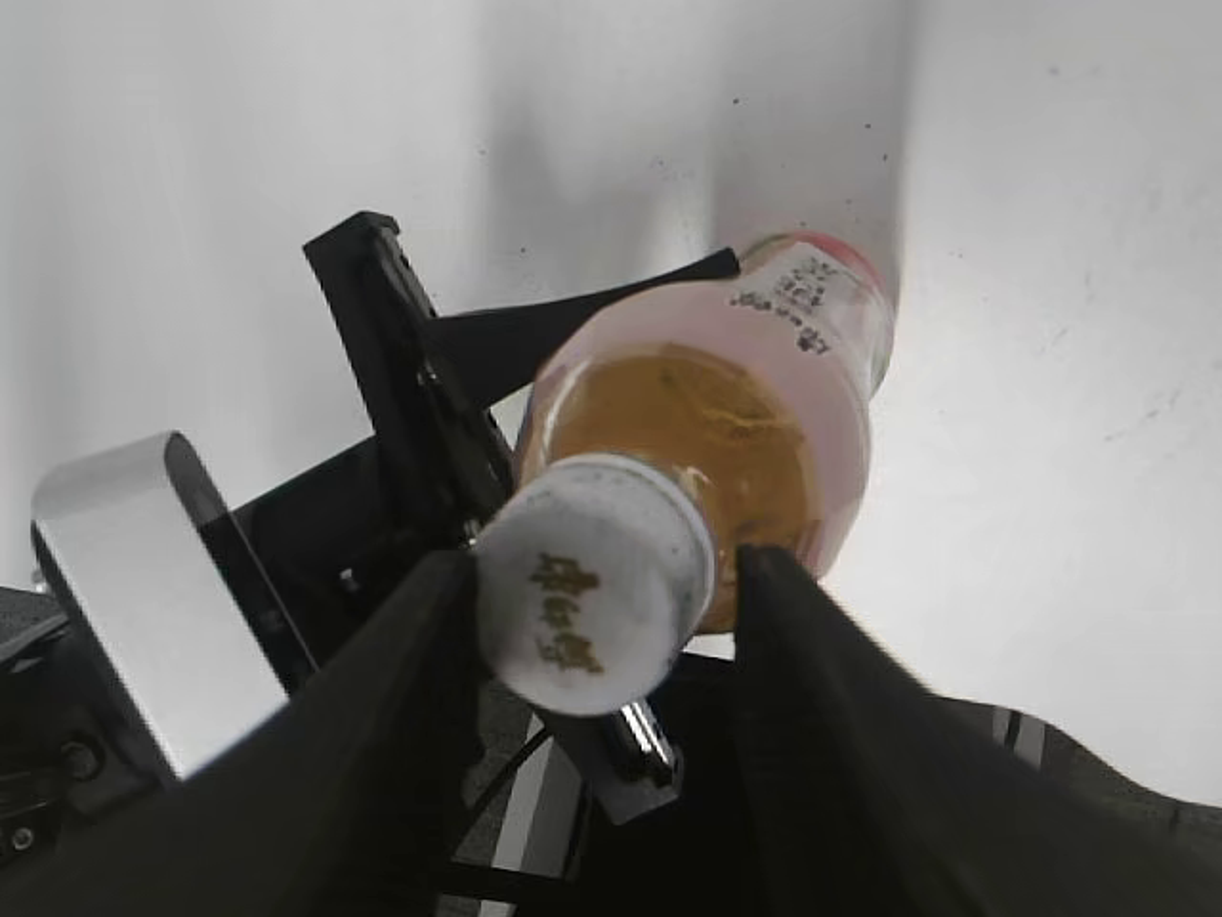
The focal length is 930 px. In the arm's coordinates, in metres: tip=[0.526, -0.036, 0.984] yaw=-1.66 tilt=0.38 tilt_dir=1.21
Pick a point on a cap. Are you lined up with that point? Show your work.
Cap: at (594, 608)
Where the gripper would land: (606, 620)
Error right in the picture ~ 0.003 m
Error up in the picture ~ 0.009 m
Picture right, in the arm's axes = (cos(yaw), sin(yaw)) = (cos(-1.66), sin(-1.66)) = (-0.089, -0.996)
Picture up, in the arm's axes = (-sin(yaw), cos(yaw)) = (0.996, -0.089)
Move = error right * picture right + error up * picture up = 0.003 * (-0.089, -0.996) + 0.009 * (0.996, -0.089) = (0.009, -0.004) m
Target = tip + move = (0.526, -0.036) + (0.009, -0.004) = (0.535, -0.040) m
Distance to move = sqrt(0.009**2 + (-0.004)**2) = 0.010 m
Lined up (within 0.02 m)? 0.010 < 0.02, so yes
